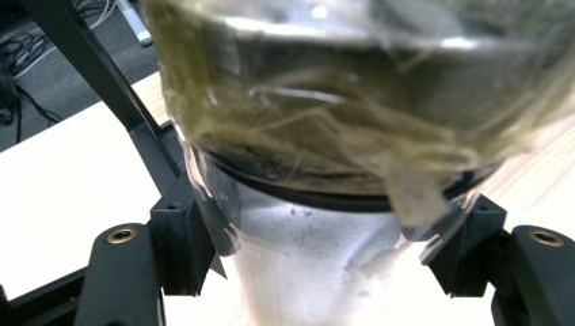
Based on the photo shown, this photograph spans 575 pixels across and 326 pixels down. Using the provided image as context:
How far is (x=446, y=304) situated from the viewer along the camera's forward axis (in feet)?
0.781

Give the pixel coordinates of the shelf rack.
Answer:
[101,75]

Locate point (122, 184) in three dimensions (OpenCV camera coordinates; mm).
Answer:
(-179, 22, 317)

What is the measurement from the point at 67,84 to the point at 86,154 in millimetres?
1319

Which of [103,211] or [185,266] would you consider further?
[103,211]

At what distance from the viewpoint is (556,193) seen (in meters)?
0.284

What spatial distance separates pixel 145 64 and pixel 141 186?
4.075 ft

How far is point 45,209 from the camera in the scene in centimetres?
30.7

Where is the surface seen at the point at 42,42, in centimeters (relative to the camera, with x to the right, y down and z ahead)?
(-131.5, -64.6, 156.8)

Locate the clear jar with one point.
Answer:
(326, 204)

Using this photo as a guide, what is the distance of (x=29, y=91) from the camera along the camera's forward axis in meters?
1.340

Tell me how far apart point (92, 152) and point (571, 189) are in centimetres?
50.7

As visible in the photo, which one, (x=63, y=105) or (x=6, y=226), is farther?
(x=63, y=105)

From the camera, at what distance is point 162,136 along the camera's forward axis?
311 mm

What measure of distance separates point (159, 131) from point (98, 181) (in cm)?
8.9

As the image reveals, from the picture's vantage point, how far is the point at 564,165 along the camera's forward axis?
0.997 feet

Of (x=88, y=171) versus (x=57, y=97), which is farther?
(x=57, y=97)

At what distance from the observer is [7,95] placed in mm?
1214

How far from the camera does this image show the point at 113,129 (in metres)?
0.351
